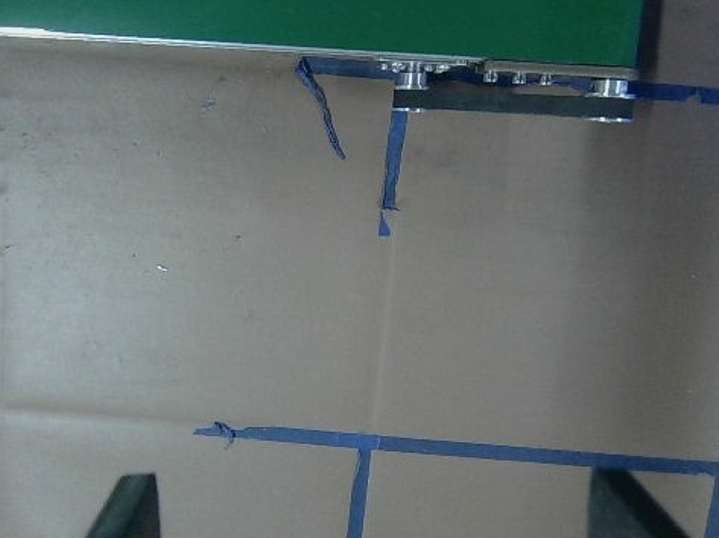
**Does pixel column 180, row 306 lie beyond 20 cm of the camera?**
yes

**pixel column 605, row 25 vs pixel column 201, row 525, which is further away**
pixel column 201, row 525

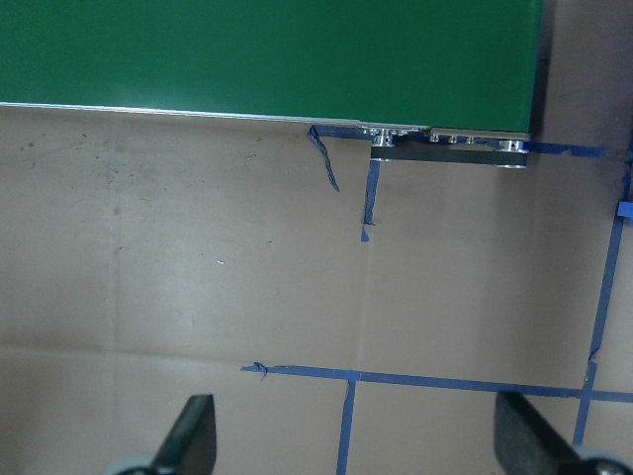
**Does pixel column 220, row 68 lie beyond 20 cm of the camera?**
yes

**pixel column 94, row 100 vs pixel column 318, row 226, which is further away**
pixel column 318, row 226

